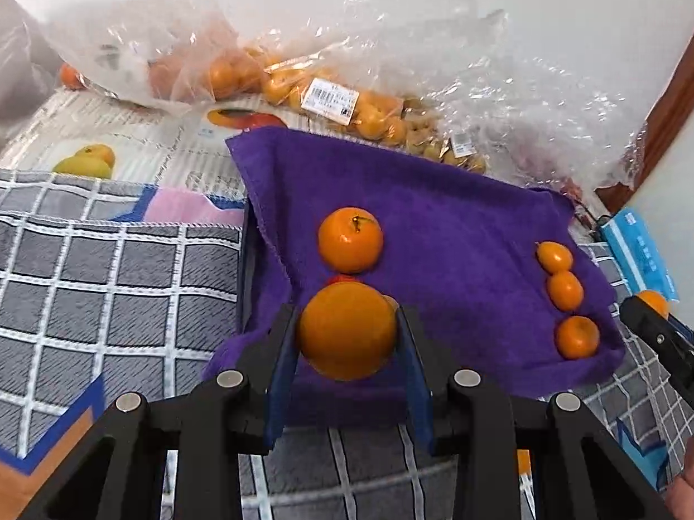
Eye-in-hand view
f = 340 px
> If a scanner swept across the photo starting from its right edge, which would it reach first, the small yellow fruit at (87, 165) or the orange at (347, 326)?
The orange
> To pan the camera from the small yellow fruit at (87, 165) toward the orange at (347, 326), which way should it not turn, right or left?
Left
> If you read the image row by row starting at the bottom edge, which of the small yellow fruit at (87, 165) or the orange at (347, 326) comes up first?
The orange
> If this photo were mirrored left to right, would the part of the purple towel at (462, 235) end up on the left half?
Yes
